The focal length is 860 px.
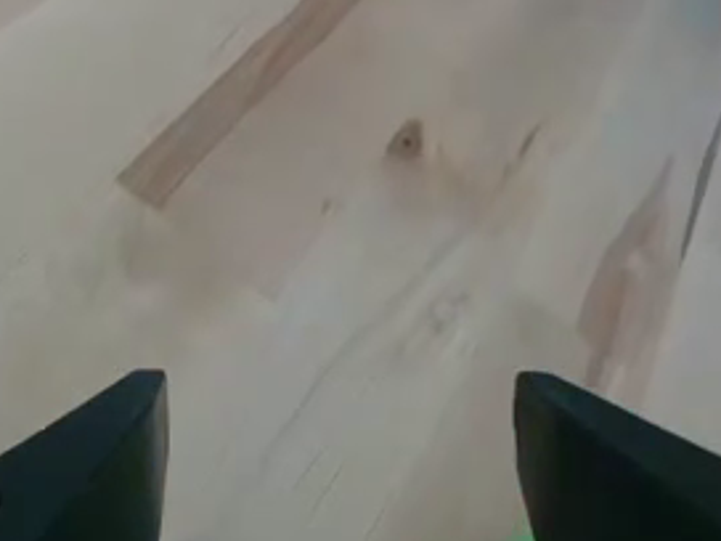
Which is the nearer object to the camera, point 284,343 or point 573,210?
point 284,343

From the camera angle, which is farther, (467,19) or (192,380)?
(467,19)

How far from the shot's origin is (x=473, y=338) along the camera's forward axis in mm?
205

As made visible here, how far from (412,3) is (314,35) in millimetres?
42

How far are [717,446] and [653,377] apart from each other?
2.2 centimetres

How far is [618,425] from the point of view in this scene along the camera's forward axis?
9.2 cm

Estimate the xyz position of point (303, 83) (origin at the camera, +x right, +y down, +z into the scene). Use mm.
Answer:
(-15, -49, 222)

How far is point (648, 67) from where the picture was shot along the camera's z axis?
297 mm

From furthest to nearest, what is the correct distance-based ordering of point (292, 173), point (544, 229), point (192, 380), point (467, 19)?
point (467, 19) → point (544, 229) → point (292, 173) → point (192, 380)

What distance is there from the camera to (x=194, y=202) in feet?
0.617

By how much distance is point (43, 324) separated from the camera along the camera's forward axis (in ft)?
0.521

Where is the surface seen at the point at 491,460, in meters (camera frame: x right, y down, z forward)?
(0.028, 0.041, 0.190)

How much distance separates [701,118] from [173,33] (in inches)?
7.09

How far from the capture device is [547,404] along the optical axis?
98 millimetres

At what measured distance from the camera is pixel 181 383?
0.166 m

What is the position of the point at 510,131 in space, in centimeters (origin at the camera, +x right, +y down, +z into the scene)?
(4.2, -4.0, 24.9)

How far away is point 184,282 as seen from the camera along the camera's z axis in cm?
17.7

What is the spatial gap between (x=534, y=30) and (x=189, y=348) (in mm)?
168

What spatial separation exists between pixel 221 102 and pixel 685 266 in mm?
139

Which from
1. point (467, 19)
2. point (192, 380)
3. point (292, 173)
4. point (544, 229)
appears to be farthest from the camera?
point (467, 19)

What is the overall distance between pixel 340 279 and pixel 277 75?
0.059m

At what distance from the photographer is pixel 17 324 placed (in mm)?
156

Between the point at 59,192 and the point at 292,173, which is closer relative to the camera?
the point at 59,192
